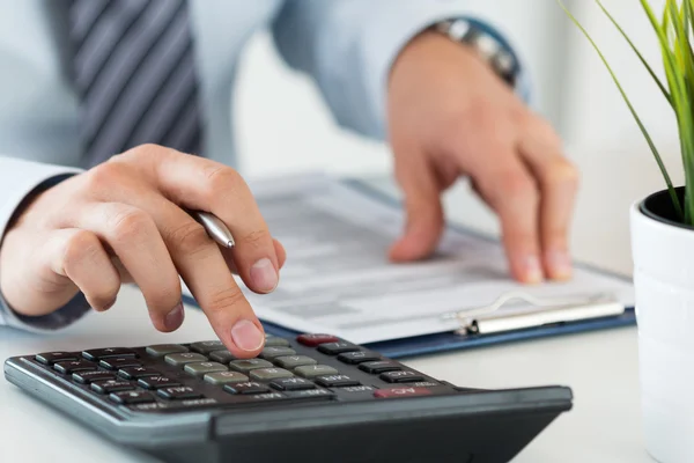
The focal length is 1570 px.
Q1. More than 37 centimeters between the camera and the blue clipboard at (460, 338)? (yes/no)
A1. yes

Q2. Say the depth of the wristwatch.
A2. approximately 118 centimeters

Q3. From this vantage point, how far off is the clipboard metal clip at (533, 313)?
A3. approximately 82 centimeters

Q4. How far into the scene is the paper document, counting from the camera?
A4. approximately 92 centimeters

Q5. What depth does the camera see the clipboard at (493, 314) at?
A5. approximately 83 centimeters

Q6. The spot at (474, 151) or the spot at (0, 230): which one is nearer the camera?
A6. the spot at (0, 230)

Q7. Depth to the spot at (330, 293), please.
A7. approximately 88 centimeters

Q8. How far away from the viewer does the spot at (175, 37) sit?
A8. approximately 126 centimeters

